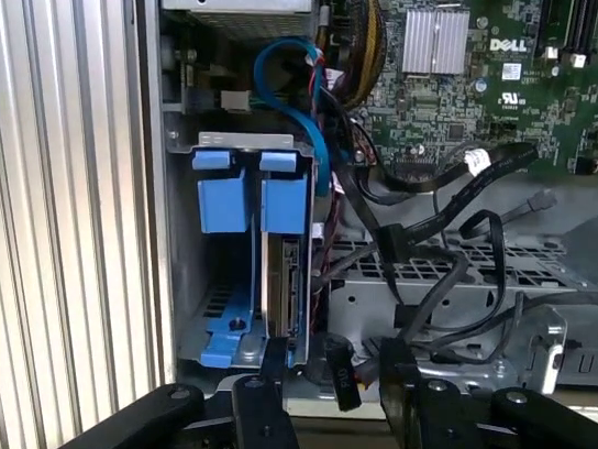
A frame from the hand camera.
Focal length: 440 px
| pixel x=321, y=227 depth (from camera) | 0.270 m. |
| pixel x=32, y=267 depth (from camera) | 0.388 m. |
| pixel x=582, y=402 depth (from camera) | 0.277 m. |
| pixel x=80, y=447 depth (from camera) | 0.085 m. |
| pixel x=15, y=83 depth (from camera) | 0.345 m. |
